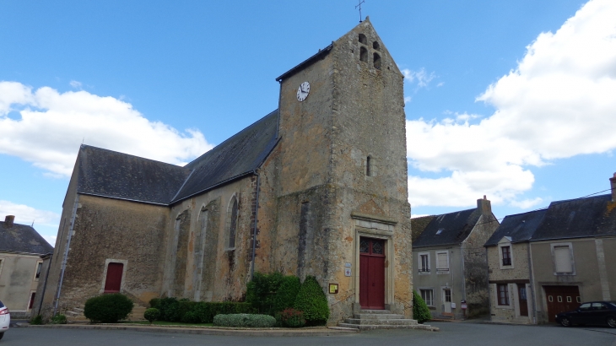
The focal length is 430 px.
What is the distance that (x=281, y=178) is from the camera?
1648cm

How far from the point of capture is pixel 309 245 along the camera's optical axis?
14086 mm

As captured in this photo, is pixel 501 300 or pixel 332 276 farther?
pixel 501 300

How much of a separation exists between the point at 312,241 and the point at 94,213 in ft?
42.3

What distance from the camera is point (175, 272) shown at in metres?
20.5

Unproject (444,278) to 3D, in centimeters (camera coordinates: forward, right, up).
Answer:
(2906, 922, -711)

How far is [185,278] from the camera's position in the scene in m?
20.2

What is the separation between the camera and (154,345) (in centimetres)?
854

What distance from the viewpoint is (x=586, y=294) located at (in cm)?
2088

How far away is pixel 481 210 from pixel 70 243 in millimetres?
25403

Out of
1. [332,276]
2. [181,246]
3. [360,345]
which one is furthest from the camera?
[181,246]

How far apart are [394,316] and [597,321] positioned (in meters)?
9.56

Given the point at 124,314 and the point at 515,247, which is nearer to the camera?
the point at 124,314

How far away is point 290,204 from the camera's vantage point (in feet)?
51.0

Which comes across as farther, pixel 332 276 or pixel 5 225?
pixel 5 225

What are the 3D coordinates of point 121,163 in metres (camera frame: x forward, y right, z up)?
(24.92, -10.80, 0.56)

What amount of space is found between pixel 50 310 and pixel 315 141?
48.3 feet

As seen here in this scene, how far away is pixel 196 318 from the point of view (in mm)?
15211

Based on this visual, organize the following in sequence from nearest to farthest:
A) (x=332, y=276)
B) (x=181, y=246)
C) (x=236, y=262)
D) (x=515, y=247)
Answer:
1. (x=332, y=276)
2. (x=236, y=262)
3. (x=181, y=246)
4. (x=515, y=247)

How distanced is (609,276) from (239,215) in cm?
1749

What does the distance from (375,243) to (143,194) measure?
45.7ft

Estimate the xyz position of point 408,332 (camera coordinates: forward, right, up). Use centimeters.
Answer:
(1241, 292, -460)

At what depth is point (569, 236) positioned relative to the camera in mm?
21922
